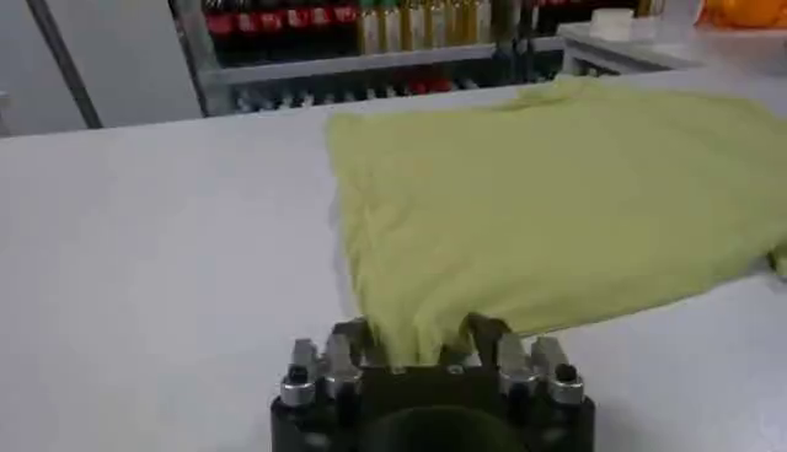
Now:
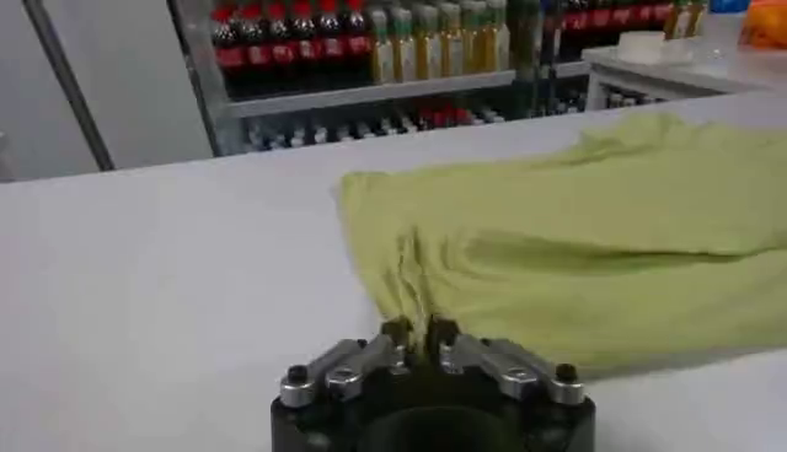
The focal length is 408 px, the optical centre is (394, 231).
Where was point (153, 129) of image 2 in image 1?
[143, 94]
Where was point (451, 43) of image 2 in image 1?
[434, 15]
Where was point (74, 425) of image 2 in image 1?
[113, 302]
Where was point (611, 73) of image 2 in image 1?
[584, 48]
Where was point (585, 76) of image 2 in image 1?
[560, 51]
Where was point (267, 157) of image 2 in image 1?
[257, 117]
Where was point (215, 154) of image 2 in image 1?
[206, 116]
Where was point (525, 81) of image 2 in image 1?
[504, 54]
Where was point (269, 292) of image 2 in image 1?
[255, 221]
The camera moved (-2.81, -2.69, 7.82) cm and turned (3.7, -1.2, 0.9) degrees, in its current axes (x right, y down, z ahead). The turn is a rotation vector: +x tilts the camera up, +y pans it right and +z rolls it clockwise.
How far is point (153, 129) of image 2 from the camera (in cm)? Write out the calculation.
Match in image 1: (143, 94)
Lens distortion: small
With the camera's turn undone = (143, 94) rotated by (-3.7, 1.2, -0.9) degrees = (157, 128)
Parallax in x = 157 - 153 = 4 px, too small to triangulate
Estimated depth ~ 168.3 cm
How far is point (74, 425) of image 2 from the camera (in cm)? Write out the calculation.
Match in image 1: (113, 302)
Lens distortion: small
With the camera's turn undone = (113, 302) rotated by (-3.7, 1.2, -0.9) degrees = (123, 333)
Parallax in y = 333 - 425 = -92 px
Pixels from centre = 333 - 231 = 102 px
Depth = (focal length * move down - pixels from centre * move ahead) / parallax = (408 * (-2.69) - 102 * 7.82) / (-92) = (-1097.52 - 797.64) / (-92) = -1895.16 / (-92) = 20.6 cm
